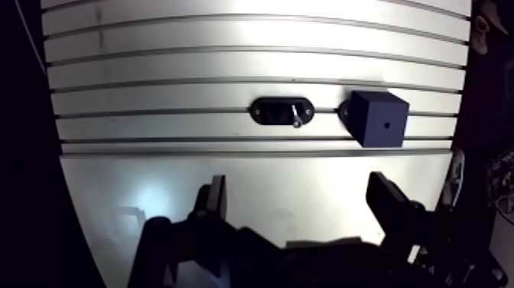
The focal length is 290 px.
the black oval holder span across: 4.6 centimetres
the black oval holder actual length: 10.7 centimetres
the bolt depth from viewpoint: 43.5 centimetres
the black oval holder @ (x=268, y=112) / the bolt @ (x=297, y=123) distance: 5.1 centimetres
